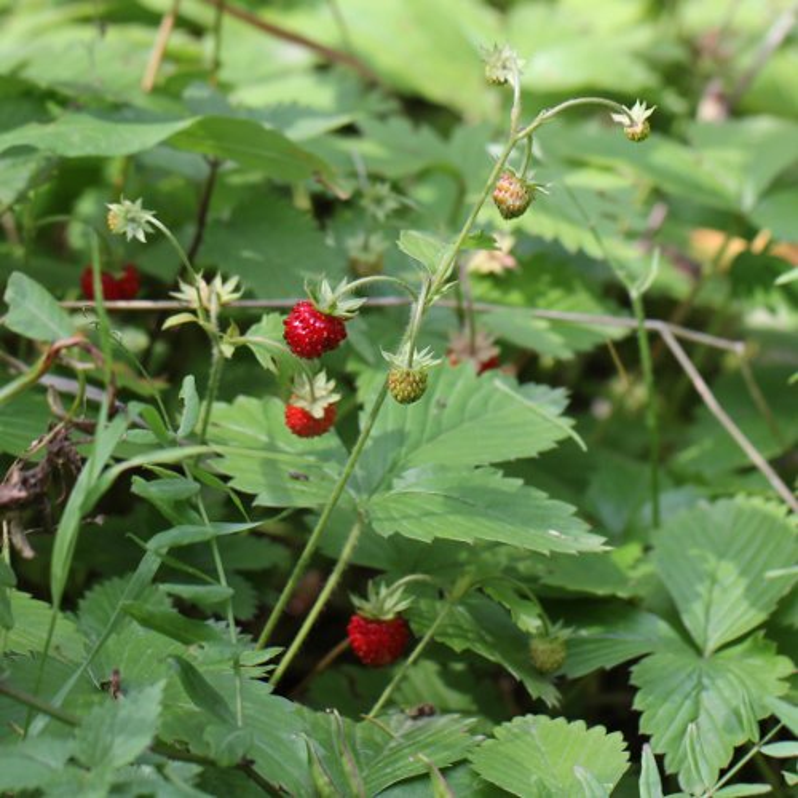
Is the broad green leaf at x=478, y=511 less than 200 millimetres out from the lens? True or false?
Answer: False
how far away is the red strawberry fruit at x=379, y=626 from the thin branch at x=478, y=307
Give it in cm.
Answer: 10.9
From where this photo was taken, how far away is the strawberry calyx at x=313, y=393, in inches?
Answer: 13.3
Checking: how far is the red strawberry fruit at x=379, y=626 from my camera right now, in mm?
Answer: 361
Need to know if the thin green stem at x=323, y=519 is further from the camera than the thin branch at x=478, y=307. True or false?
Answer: False
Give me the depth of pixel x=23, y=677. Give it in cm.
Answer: 31.4
